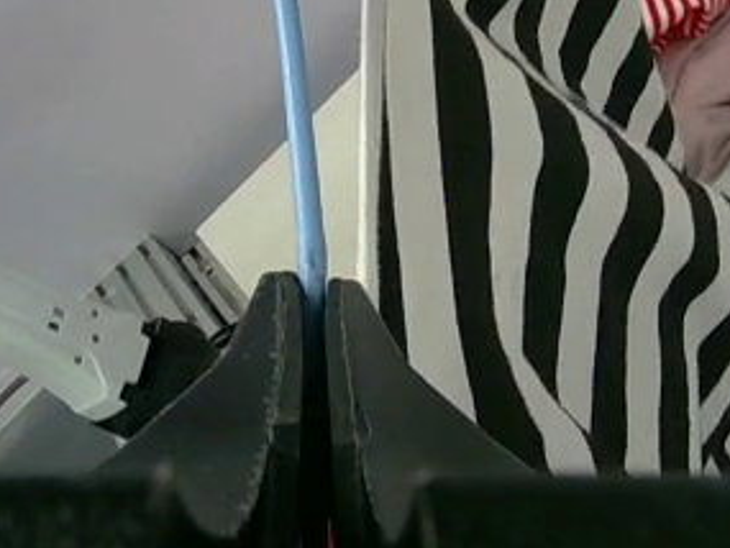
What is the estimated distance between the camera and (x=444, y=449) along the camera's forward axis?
0.08 metres

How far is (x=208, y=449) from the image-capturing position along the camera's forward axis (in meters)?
0.08

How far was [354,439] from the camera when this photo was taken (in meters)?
0.09

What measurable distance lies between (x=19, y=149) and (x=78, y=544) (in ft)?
3.04

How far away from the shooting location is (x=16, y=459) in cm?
94.6

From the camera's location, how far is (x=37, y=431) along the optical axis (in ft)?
3.13

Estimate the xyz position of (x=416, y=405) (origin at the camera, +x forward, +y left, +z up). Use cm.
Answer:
(9.3, -0.5, -1.2)

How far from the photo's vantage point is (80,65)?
0.89 m

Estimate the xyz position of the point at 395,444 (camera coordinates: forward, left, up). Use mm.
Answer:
(84, -2, -14)

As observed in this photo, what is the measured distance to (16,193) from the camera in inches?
36.14

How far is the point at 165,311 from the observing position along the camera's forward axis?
3.066 ft

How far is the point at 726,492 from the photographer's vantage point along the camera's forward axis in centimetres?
3.5

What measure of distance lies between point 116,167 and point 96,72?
0.333ft

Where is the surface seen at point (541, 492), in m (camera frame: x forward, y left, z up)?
(0.035, -0.006, -0.007)
